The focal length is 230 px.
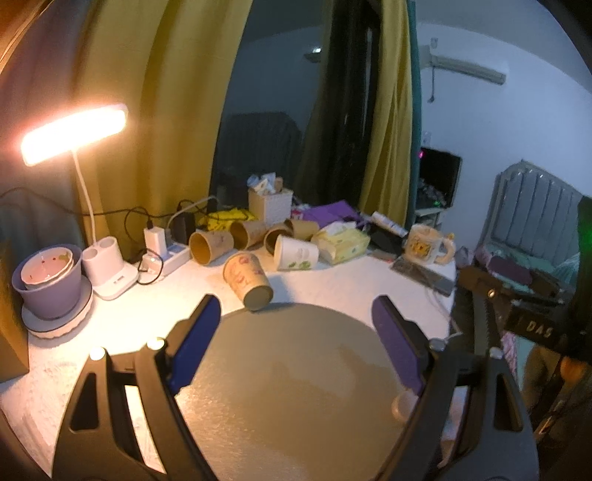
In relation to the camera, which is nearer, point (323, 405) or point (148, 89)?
point (323, 405)

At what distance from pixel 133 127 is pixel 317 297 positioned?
1.603ft

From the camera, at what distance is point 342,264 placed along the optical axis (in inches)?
20.93

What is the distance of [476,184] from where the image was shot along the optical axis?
1.664 metres

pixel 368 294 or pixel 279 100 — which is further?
pixel 279 100

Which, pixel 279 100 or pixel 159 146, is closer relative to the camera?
pixel 159 146

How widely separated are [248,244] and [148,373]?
47.8 cm

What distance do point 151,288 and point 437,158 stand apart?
2164mm

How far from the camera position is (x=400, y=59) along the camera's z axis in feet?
2.609

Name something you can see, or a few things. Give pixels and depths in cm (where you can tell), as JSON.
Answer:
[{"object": "white paper cup", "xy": [296, 252], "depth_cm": 46.0}, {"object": "purple bowl", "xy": [49, 289]}, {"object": "lit white desk lamp", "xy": [74, 133]}, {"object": "power strip", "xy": [167, 257], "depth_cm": 41.9}, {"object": "brown paper cup", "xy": [247, 279], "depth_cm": 34.6}]

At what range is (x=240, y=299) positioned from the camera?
13.28 inches

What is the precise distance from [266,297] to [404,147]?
1.171 meters

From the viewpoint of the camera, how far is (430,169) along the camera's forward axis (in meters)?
1.714

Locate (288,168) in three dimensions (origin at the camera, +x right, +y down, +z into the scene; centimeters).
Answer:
(-2.6, -31.3, 96.5)

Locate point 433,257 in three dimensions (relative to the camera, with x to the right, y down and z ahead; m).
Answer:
(0.390, 0.051, 0.551)

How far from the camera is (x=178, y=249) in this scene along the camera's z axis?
45.6 centimetres

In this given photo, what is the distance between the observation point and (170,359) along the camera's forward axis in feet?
0.215

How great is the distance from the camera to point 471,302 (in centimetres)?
140.1
